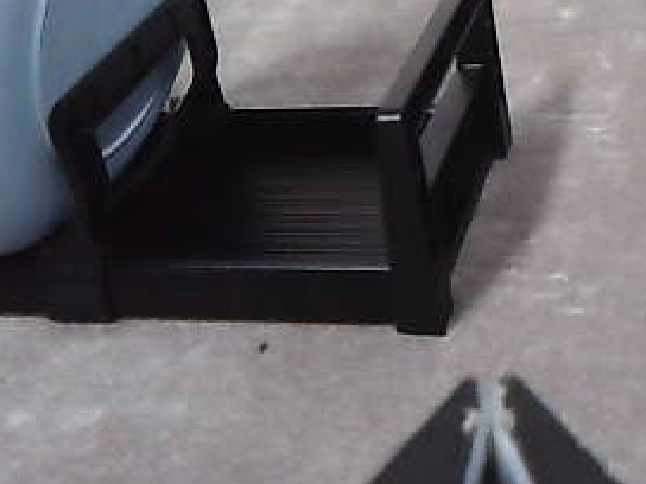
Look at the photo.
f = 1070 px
<question>What is the direct line distance between the spot at [122, 91] and the spot at [314, 193], in cm?</question>
<answer>8.0 centimetres</answer>
<question>How far does the camera sit from the spot at [67, 349], in cm?</question>
<answer>37.2 centimetres</answer>
<question>I want to know how far the spot at [3, 463] is from the camera. (in cm)</question>
<answer>33.2 centimetres</answer>
<question>What's the depth of the spot at [165, 340] in this frame, in cm?</question>
<answer>36.4 centimetres</answer>
<question>Need depth of the spot at [397, 81] from the camera. (in cm)</question>
<answer>30.9 centimetres</answer>
<question>Please tell me the depth of the spot at [236, 432] as seen from the camera. (in cm)</question>
<answer>32.0 centimetres</answer>
<question>Work out how far the spot at [314, 193] is from the camera's viewpoint. (in cm)</question>
<answer>41.0 centimetres</answer>
<question>The spot at [122, 91] is how far from the camera, in cm?</question>
<answer>37.3 centimetres</answer>
